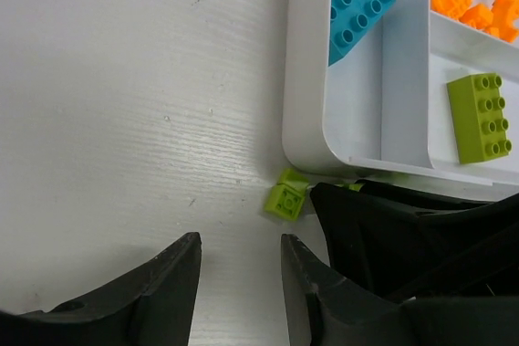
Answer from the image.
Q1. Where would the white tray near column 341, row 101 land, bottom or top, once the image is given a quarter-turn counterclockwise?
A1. top

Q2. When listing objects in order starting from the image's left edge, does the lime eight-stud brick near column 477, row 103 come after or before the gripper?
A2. after

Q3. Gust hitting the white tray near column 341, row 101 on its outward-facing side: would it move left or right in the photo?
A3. left

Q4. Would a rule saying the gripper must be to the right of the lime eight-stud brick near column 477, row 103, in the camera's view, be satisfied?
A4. no

